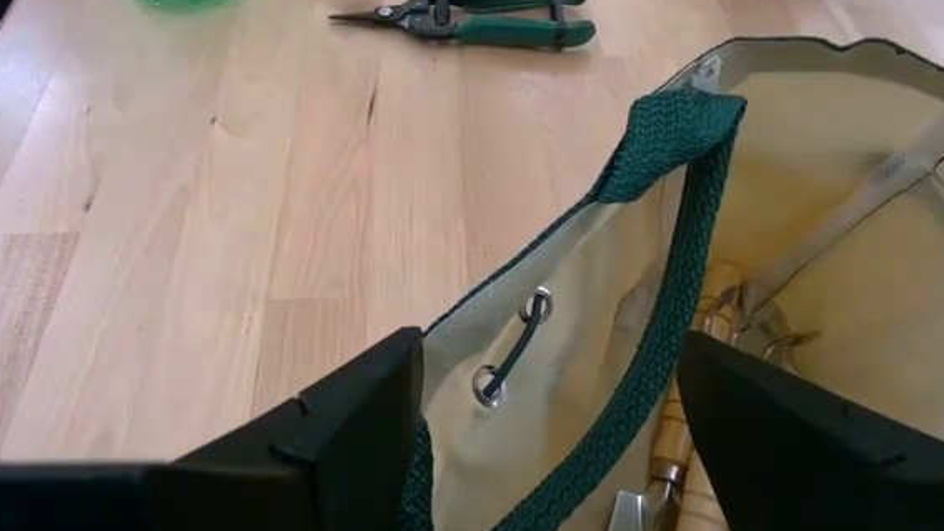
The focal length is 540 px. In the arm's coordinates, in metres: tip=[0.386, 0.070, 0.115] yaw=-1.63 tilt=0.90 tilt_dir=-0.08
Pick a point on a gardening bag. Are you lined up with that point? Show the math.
Gardening bag: pixel (824, 163)
Where the gripper would land if lowered straight down: (521, 469)
Gap right in the picture ≈ 0.092 m
Gap up in the picture ≈ 0.076 m
Picture right, in the arm's axes = (cos(yaw), sin(yaw)) = (cos(-1.63), sin(-1.63)) = (-0.059, -0.998)
Picture up, in the arm's axes = (-sin(yaw), cos(yaw)) = (0.998, -0.059)
Move = gap right · picture right + gap up · picture up = 0.092 · (-0.059, -0.998) + 0.076 · (0.998, -0.059) = (0.070, -0.096) m
Target = tip + move = (0.386, 0.070) + (0.070, -0.096) = (0.456, -0.026) m
Length of the move = √(0.070² + (-0.096)²) = 0.119 m
Lined up (within 0.02 m)? 0.119 ≥ 0.02, so no
